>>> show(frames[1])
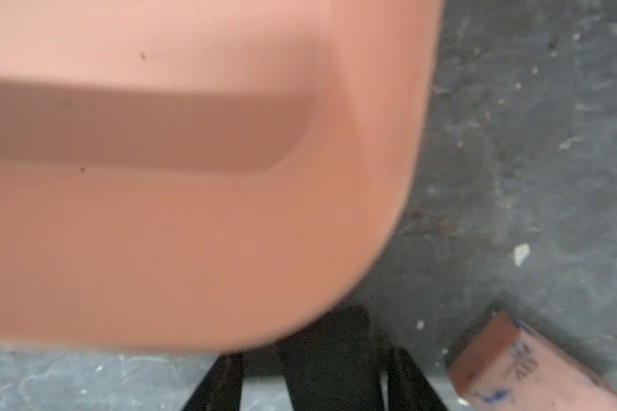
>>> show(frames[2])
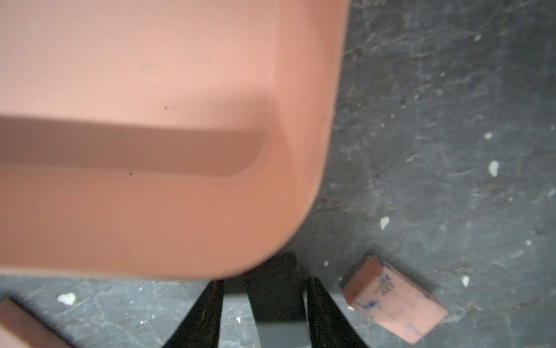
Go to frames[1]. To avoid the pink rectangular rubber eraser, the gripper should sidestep left.
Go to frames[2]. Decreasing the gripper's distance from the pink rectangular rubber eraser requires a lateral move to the right.
